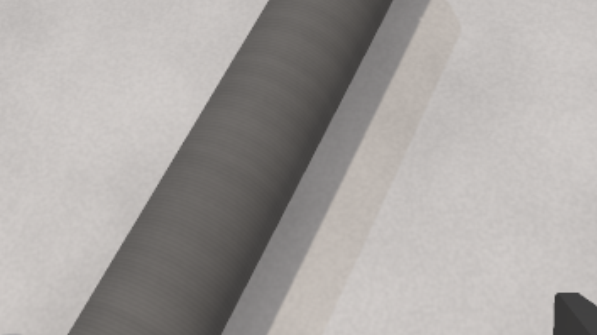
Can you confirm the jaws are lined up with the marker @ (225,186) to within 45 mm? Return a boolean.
True
